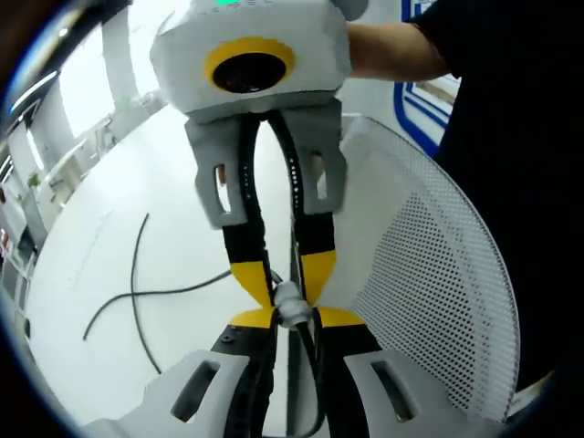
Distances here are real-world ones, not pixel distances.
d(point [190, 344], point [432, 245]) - 33 centimeters
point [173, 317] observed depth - 24 centimeters
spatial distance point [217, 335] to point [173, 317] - 8 centimeters
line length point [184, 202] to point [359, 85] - 198 centimeters
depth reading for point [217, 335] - 23 centimeters
